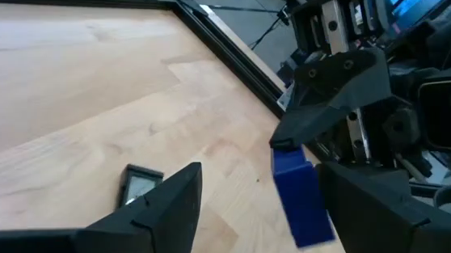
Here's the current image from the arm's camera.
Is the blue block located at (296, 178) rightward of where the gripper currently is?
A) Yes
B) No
A) Yes
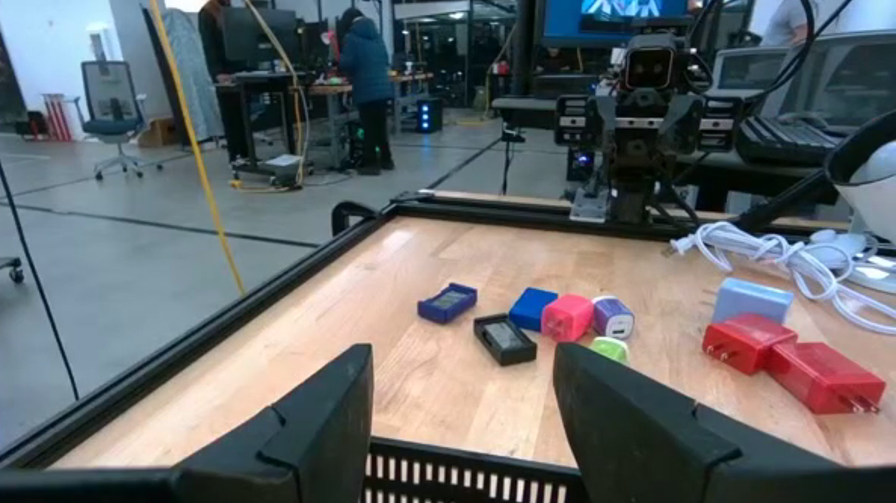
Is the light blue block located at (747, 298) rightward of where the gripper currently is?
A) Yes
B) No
A) Yes
